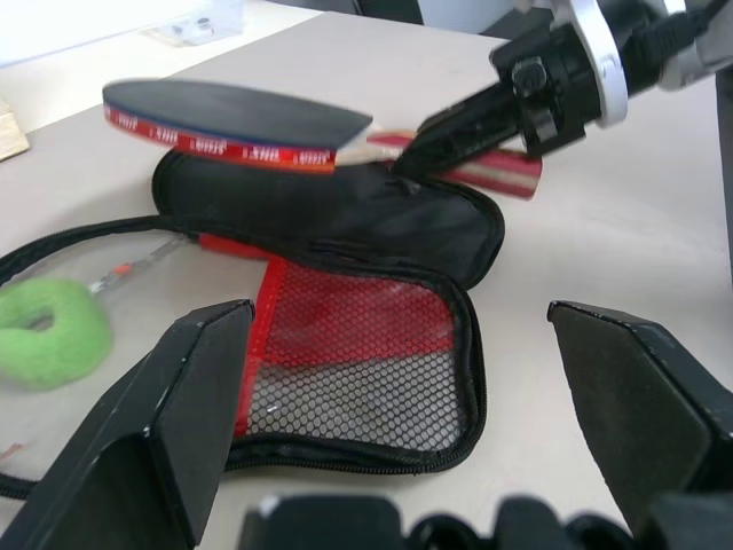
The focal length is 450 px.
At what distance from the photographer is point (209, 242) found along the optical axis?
0.293 metres

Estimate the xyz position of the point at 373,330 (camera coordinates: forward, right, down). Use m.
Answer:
(0.244, 0.005, 0.028)

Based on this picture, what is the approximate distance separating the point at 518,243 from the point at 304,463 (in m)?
0.201

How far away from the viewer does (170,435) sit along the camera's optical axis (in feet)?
0.201

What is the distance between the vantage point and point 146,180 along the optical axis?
13.98 inches

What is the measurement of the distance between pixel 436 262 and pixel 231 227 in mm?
135

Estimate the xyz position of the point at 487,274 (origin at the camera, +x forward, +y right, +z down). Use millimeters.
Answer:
(281, 76, -2)

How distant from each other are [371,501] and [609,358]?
0.176 ft

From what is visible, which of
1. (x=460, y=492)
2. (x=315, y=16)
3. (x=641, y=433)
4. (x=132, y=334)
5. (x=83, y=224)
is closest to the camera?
(x=641, y=433)

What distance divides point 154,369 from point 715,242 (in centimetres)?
36.1

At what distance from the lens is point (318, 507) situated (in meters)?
0.048

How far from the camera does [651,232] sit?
312 mm

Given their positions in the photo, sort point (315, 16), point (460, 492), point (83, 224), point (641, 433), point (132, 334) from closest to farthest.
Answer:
point (641, 433) < point (460, 492) < point (132, 334) < point (83, 224) < point (315, 16)

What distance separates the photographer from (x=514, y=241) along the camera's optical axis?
30.6 centimetres

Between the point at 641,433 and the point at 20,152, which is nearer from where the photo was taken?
the point at 641,433

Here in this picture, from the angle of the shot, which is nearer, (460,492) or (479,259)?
(460,492)

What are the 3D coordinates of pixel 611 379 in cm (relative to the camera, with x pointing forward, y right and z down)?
(7.9, 4.4, 1.8)

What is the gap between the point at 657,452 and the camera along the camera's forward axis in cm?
6.7

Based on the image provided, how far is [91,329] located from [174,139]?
0.108m

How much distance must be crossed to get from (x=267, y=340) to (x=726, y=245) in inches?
12.12

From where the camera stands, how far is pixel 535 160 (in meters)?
0.252

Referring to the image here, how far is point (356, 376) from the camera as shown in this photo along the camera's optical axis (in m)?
0.224

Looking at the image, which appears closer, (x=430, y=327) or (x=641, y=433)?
(x=641, y=433)
